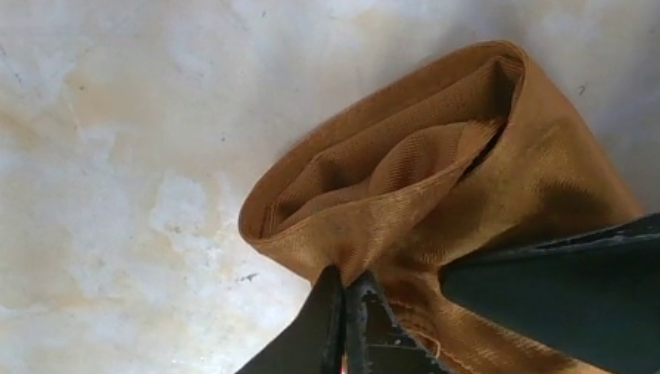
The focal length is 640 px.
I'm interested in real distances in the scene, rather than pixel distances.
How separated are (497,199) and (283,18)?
6.6cm

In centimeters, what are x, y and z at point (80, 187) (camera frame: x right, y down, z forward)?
(-6.2, 0.0, 16.1)

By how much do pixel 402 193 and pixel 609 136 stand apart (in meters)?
0.068

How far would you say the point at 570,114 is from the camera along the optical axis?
150 mm

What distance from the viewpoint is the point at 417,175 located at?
0.479 feet

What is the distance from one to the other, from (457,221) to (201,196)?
6.5 centimetres

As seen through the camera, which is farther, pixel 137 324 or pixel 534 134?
pixel 137 324

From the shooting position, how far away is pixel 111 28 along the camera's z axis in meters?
0.146

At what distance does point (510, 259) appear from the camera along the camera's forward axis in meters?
0.147

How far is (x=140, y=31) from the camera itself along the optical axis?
147 mm

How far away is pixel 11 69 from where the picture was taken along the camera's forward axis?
0.483 feet

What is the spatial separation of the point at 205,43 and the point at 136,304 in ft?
0.246

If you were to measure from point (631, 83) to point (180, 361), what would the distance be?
0.482 ft

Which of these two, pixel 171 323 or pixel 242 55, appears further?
pixel 171 323

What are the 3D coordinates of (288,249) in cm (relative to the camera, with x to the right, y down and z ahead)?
(-1.0, 1.4, 14.6)

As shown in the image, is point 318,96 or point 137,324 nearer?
point 318,96

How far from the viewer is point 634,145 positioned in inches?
6.78

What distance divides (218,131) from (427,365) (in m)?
0.090

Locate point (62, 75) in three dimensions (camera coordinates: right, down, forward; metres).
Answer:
(-0.062, -0.026, 0.149)

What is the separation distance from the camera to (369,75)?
15.7cm

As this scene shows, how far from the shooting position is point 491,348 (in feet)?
0.554
